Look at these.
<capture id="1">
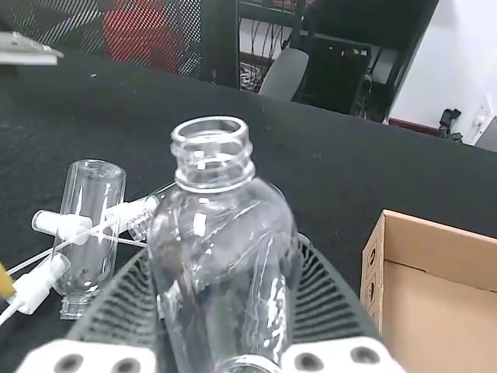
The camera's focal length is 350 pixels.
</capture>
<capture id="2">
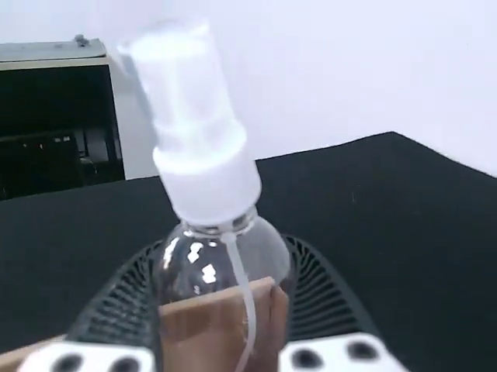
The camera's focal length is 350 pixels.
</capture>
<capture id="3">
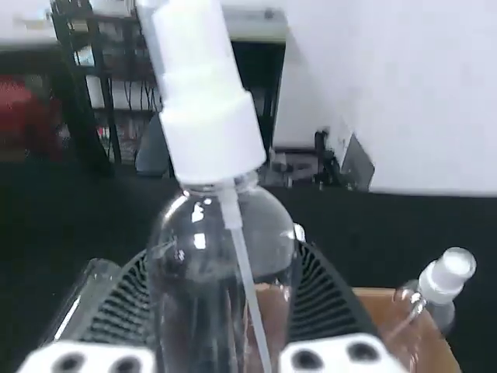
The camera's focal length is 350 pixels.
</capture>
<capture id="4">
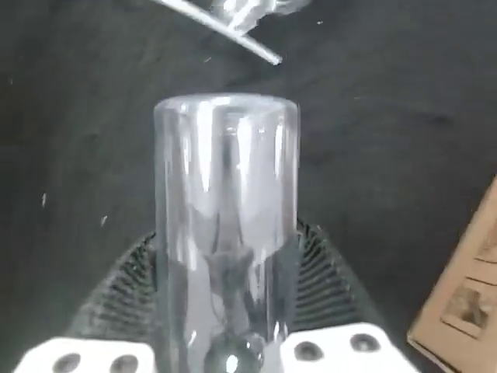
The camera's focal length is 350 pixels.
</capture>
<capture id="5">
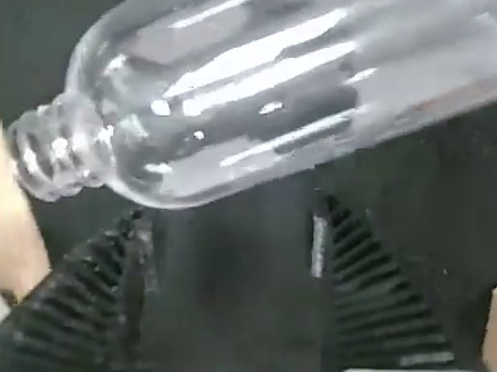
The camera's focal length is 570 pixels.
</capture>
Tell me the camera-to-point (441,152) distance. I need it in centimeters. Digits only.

14.3

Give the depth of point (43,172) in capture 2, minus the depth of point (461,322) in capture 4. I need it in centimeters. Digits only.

147.5

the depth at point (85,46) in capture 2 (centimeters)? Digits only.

169.5

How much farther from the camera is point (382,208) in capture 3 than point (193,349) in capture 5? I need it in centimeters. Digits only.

27.3

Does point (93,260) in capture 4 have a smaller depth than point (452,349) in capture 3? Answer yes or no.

Yes.

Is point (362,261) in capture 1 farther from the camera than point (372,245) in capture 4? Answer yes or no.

Yes.

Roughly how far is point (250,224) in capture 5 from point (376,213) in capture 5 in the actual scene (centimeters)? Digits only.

3.4

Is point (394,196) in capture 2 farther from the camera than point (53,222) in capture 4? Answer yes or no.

Yes.

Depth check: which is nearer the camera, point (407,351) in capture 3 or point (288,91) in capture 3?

point (407,351) in capture 3

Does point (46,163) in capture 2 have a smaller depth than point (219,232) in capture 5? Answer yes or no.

No.

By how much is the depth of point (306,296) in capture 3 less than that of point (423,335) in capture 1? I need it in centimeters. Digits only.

14.6

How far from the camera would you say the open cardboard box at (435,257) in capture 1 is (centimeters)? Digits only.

27.2

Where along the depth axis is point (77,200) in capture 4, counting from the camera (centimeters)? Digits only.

16.2

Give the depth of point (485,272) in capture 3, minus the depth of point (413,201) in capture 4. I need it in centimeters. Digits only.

21.0

